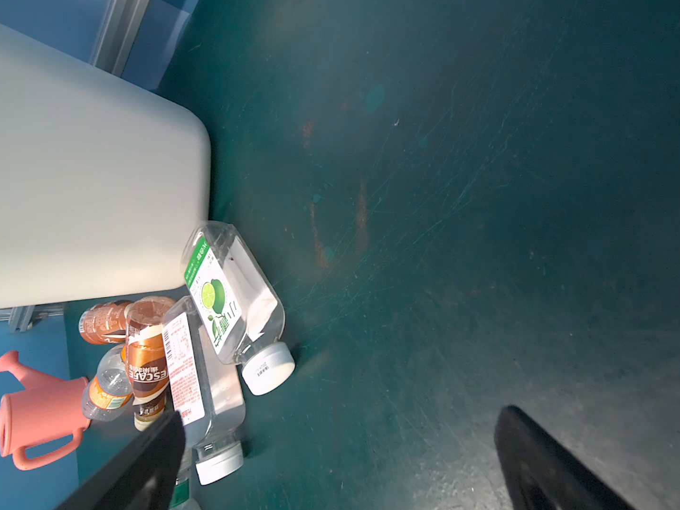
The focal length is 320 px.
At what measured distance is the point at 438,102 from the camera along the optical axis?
0.204 meters

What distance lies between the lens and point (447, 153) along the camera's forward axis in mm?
200

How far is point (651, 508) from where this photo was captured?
0.143 metres

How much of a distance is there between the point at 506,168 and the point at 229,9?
0.363m

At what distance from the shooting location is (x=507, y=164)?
0.586ft

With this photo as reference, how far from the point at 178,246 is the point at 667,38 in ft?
1.218

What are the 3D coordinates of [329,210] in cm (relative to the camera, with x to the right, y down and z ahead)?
(-0.9, -3.5, 25.8)

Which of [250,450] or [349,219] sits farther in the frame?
[250,450]

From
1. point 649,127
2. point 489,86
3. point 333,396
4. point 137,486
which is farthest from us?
point 333,396

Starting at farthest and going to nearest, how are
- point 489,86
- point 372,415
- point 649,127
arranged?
point 372,415 > point 489,86 > point 649,127

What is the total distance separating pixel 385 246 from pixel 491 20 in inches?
5.53

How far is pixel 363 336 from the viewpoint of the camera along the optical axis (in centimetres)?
23.5

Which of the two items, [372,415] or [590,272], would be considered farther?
[372,415]

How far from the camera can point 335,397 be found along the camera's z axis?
0.250 m

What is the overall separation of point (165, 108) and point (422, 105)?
26.1cm

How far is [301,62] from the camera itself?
0.283m

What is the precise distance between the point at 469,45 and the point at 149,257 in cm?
31.3

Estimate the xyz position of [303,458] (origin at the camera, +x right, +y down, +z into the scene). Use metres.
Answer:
(-0.031, 0.156, 0.269)

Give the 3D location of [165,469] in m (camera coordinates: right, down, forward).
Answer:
(-0.048, 0.055, 0.089)

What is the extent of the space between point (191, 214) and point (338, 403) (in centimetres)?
23.0

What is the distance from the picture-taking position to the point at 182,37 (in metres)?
0.430

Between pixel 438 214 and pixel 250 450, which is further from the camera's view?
pixel 250 450

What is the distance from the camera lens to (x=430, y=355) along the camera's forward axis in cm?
20.4
